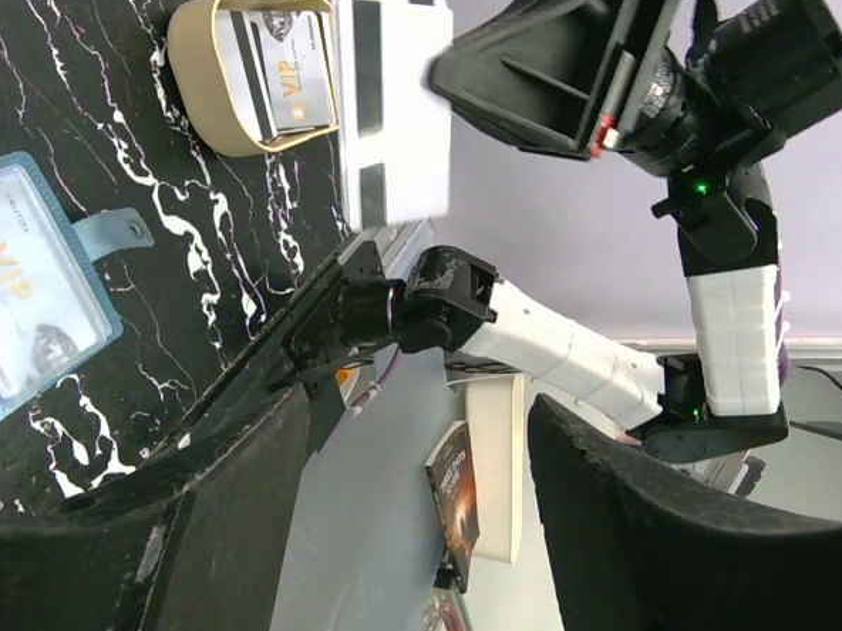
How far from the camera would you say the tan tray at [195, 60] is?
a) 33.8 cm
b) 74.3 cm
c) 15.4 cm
a
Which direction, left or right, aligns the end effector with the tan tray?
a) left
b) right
a
